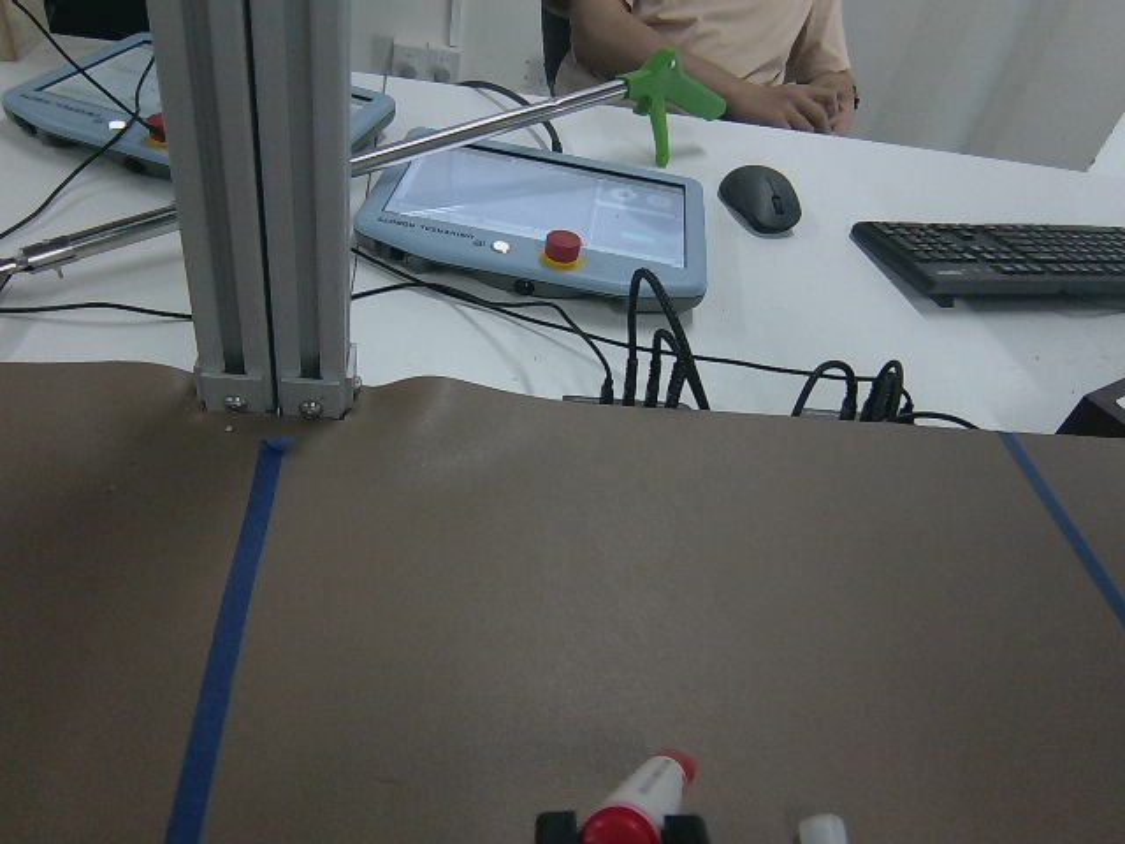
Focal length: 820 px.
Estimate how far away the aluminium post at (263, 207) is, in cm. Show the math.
Real size ≈ 6.4 cm
Opposite edges: (176, 211), (348, 205)
Apparent size = sqrt((348 - 176)^2 + (211 - 205)^2) = 172 px
Depth = focal length * real size / apparent size = 820 * 6.4 / 172 = 30.5 cm
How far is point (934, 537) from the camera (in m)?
0.404
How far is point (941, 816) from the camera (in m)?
0.296
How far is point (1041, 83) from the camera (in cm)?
188.8
